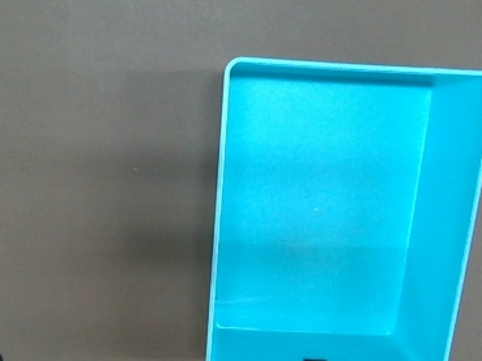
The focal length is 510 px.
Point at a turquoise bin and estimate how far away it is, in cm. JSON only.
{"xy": [352, 172], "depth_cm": 55.4}
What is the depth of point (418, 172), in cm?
55.5
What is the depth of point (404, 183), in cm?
55.7
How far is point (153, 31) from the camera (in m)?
0.52
